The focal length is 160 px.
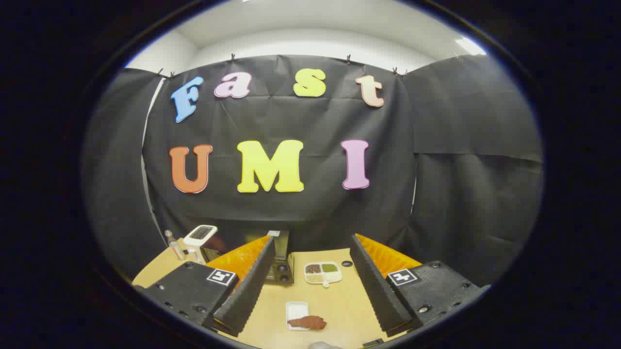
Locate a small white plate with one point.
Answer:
[297,308]

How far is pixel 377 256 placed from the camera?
0.322 ft

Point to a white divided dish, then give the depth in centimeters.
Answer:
(322, 273), 54.9 centimeters

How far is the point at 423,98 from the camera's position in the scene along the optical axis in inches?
27.51

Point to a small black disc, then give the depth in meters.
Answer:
(346, 263), 0.620 meters

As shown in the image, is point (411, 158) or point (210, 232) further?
point (411, 158)

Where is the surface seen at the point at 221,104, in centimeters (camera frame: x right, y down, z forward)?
(-55.2, -49.0, 70.7)

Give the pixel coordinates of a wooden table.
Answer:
(340, 306)

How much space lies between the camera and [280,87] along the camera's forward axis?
75.3 cm

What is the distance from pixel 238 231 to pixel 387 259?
690 mm

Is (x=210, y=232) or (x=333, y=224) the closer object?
(x=210, y=232)

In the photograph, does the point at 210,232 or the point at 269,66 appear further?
the point at 269,66

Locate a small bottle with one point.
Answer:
(173, 245)

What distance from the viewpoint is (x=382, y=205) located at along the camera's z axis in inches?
33.29

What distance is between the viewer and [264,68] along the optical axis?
72.5 cm

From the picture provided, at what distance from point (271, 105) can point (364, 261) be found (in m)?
0.888

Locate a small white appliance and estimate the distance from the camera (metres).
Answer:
(200, 236), 0.519 metres

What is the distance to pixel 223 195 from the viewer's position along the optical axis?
0.735 m

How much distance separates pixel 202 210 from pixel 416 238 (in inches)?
51.76

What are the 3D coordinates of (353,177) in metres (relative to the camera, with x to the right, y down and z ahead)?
(0.206, 0.002, 0.813)

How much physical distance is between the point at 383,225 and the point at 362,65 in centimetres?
128.5

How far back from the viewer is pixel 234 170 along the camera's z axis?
751 millimetres

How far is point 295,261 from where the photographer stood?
2.153 feet
